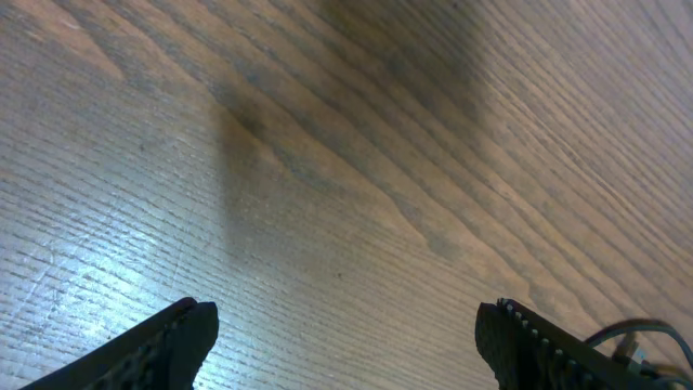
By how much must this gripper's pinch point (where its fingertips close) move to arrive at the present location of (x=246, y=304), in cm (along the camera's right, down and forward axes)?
(-4.8, 1.9, 7.2)

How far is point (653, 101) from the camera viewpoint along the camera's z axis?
0.751 ft

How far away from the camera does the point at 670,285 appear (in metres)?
0.257

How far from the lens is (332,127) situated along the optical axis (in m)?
0.169

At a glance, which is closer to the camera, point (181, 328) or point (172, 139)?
point (181, 328)

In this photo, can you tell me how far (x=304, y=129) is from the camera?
0.542 ft

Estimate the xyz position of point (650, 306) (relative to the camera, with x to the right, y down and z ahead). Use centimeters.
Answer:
(21.9, 8.0, 25.3)

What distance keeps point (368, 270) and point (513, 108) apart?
0.399 feet

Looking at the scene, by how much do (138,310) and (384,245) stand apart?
11.9cm

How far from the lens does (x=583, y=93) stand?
211 millimetres

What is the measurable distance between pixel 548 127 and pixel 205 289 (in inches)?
8.15

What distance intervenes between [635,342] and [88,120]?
1.181ft

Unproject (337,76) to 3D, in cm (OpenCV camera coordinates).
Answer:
(-0.6, -5.6, 16.7)

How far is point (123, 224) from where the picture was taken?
148 mm

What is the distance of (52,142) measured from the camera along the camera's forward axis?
0.450ft

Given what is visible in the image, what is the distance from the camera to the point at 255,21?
153 millimetres

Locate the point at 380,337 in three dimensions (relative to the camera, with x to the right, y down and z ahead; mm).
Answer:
(17, 77, 191)

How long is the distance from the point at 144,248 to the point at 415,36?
0.529 feet

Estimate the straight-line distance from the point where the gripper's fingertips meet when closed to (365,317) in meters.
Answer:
0.097

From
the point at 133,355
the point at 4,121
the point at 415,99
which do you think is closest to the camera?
the point at 133,355

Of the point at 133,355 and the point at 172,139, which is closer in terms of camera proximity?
the point at 133,355

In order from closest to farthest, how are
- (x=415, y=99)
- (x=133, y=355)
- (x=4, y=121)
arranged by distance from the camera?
(x=133, y=355) → (x=4, y=121) → (x=415, y=99)

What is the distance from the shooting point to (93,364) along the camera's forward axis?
0.061m

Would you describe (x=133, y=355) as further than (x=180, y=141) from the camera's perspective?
No

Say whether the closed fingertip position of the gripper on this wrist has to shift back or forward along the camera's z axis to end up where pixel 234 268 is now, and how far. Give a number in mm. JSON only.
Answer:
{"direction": "forward", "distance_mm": 69}

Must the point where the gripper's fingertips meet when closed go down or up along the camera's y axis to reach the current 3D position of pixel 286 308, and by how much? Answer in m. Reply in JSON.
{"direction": "down", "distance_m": 0.022}

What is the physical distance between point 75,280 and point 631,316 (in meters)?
0.337
